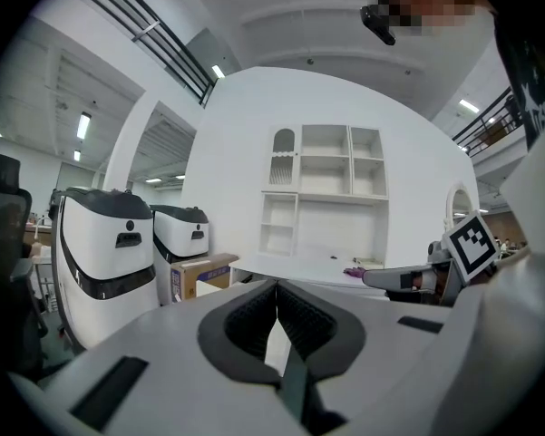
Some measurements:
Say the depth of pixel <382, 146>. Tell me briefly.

Pixel <382, 146> appears at a camera distance of 83.9 centimetres.

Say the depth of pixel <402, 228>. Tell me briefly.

Pixel <402, 228> appears at a camera distance of 95.4 centimetres.

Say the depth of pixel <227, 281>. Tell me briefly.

Pixel <227, 281> appears at a camera distance of 107.5 centimetres.

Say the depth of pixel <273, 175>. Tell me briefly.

Pixel <273, 175> appears at a camera distance of 106.2 centimetres.

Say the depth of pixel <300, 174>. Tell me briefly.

Pixel <300, 174> appears at a camera distance of 109.6 centimetres.

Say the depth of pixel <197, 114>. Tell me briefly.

Pixel <197, 114> appears at a camera distance of 167.6 centimetres.

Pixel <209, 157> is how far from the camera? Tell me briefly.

Pixel <209, 157> has a depth from the camera of 160.2 centimetres.

